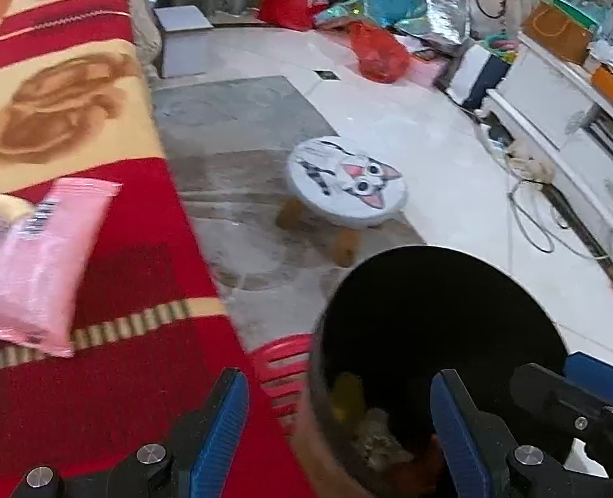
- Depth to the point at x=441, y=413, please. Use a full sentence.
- The point at x=441, y=413 has a depth from the camera of 9.8 centimeters.
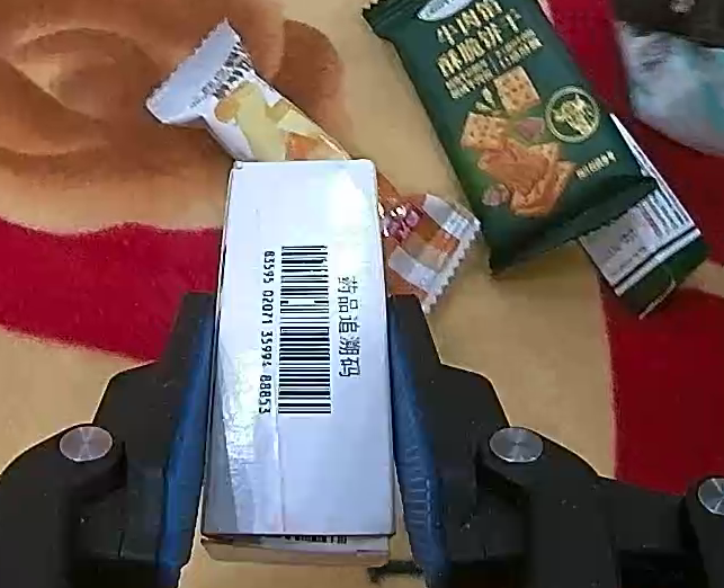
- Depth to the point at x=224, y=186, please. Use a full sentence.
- The point at x=224, y=186 has a depth from the camera of 17.7 centimeters.
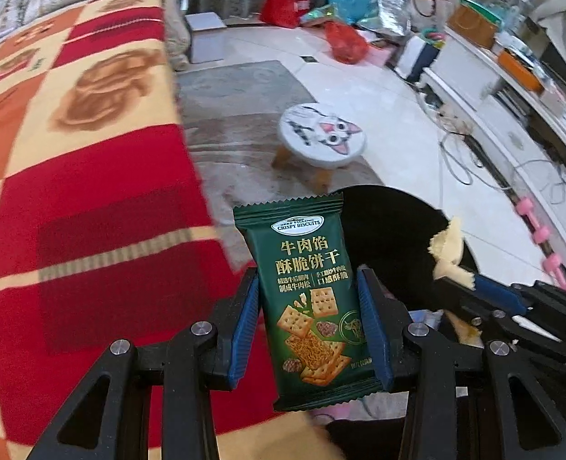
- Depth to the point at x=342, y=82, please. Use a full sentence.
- The point at x=342, y=82 has a depth from the camera of 128.9 centimeters.
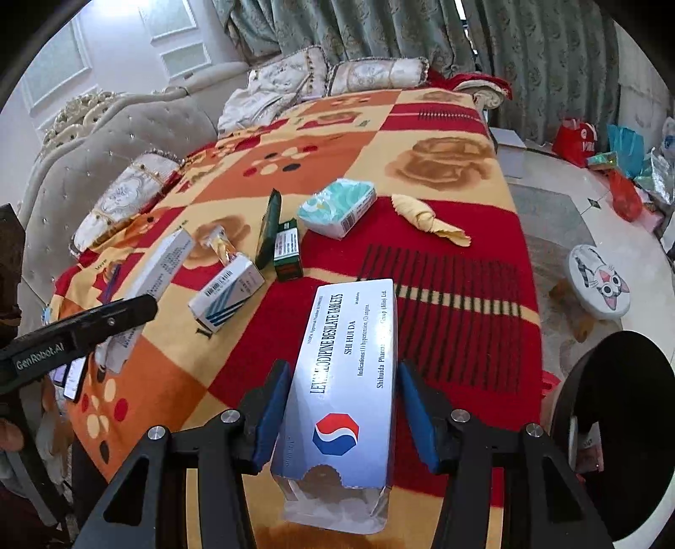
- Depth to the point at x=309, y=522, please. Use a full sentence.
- The point at x=309, y=522 has a depth from the camera of 7.2 centimeters.
